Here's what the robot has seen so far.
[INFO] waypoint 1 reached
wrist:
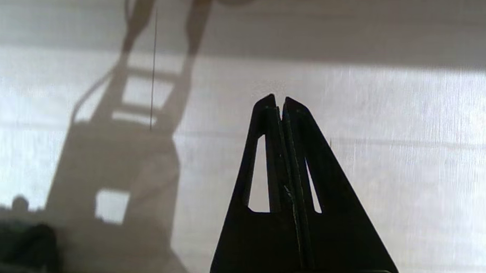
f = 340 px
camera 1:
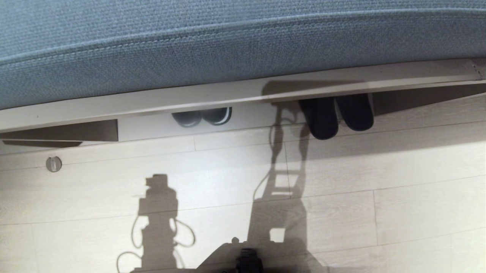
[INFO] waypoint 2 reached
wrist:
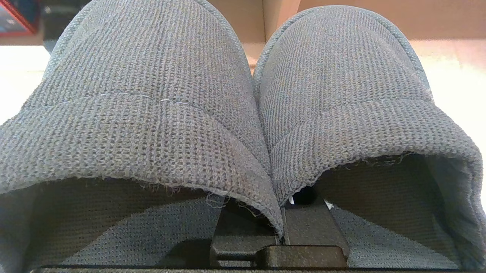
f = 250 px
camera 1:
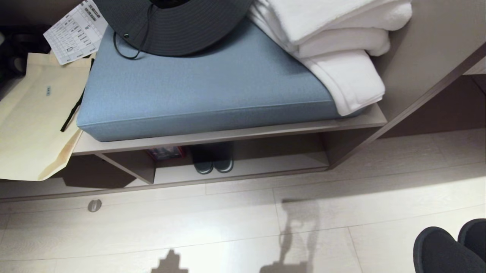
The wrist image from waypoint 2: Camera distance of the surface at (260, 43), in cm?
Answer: 66.2
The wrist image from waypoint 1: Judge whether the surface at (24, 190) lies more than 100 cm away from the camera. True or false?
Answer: false
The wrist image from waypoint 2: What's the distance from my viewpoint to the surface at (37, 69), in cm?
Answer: 66.3
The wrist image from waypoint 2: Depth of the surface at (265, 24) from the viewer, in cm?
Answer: 67.7
